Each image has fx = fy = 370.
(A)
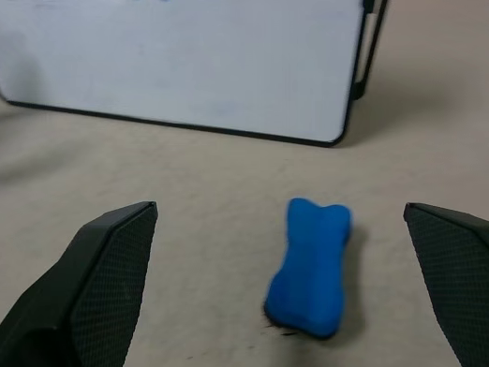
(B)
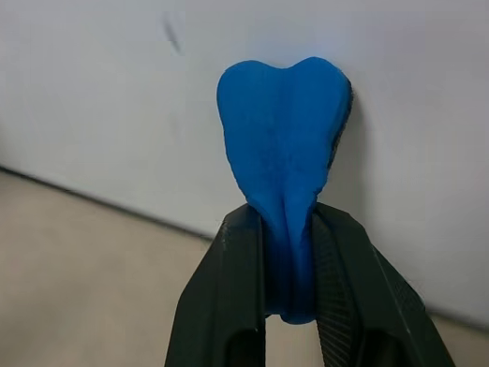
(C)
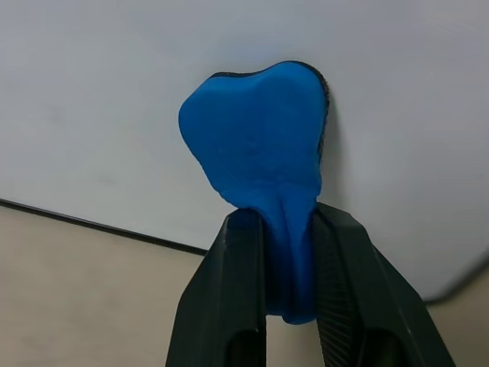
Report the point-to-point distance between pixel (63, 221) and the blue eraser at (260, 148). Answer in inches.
4.2 inches
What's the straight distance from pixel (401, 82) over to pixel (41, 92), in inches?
3.9 inches
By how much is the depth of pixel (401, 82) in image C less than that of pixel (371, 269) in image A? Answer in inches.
3.6 inches
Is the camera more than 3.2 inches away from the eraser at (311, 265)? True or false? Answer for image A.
true
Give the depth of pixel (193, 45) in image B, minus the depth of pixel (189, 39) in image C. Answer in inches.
0.9 inches
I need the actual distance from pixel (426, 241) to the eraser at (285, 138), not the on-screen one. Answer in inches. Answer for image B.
2.6 inches
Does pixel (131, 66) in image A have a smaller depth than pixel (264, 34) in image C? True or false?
false
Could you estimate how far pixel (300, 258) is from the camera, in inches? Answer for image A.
6.8 inches
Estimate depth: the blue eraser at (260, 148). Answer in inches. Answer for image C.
3.6 inches
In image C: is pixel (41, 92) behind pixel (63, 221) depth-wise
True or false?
false
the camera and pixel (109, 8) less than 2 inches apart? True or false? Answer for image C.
false
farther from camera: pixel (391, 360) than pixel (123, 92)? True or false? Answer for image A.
false
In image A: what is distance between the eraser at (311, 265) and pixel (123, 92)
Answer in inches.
7.6 inches
